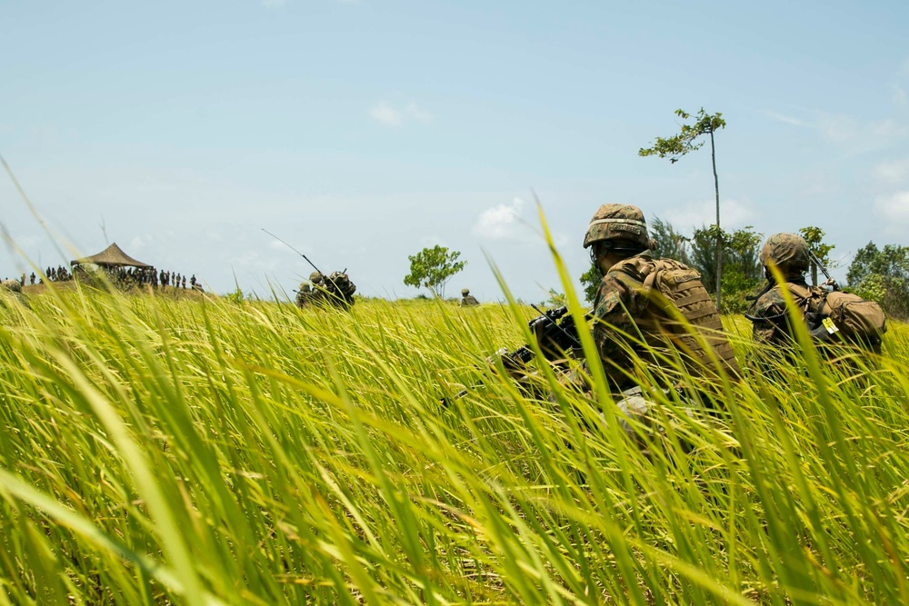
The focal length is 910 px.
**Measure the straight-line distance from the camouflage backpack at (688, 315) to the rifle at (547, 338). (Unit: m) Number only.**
0.61

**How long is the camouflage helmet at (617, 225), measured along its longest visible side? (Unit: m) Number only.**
0.27

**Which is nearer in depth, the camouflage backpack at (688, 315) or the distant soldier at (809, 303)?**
camouflage backpack

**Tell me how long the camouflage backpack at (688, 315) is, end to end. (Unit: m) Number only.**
0.61

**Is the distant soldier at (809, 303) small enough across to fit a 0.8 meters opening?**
yep

